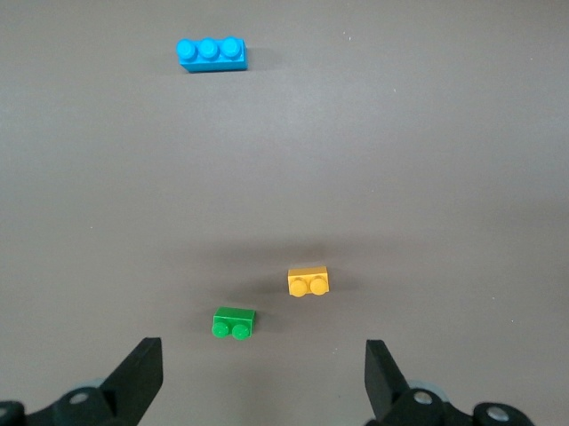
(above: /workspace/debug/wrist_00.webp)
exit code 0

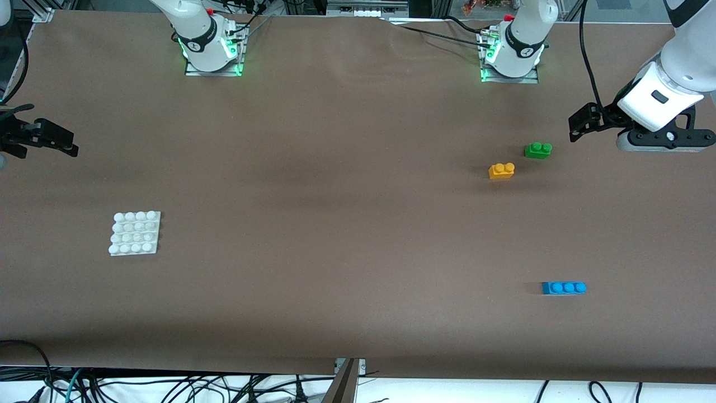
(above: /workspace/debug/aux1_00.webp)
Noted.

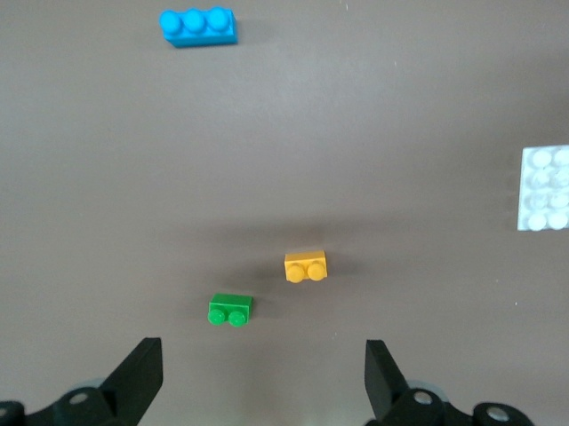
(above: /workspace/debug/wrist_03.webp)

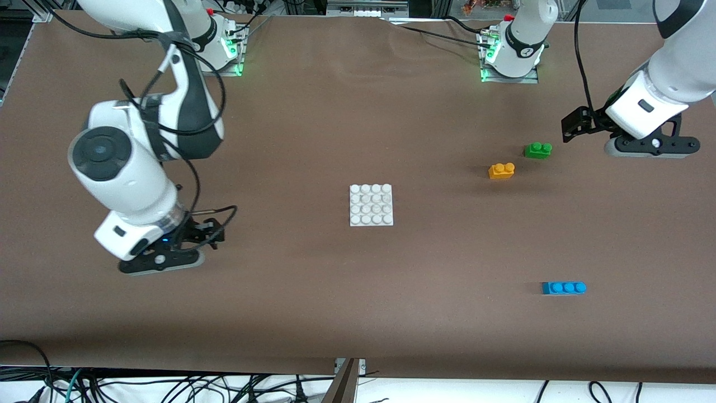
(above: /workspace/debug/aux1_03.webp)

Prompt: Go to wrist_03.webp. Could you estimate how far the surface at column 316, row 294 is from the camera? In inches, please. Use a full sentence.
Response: The depth at the surface at column 316, row 294 is 22.4 in.

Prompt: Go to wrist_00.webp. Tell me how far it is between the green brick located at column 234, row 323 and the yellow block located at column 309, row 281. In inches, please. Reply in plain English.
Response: Straight-line distance, the green brick located at column 234, row 323 to the yellow block located at column 309, row 281: 5.2 in.

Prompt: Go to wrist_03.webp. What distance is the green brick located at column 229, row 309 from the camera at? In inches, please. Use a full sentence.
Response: The green brick located at column 229, row 309 appears at a camera distance of 20.6 in.

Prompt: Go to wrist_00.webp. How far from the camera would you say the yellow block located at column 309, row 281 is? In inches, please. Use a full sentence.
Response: Looking through the camera, the yellow block located at column 309, row 281 is about 21.2 in away.

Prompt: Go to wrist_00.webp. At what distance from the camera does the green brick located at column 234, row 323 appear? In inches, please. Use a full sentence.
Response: Measured from the camera, the green brick located at column 234, row 323 is 20.9 in away.

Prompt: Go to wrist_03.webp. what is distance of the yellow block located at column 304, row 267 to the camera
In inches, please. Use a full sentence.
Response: The yellow block located at column 304, row 267 lies at roughly 20.5 in from the camera.

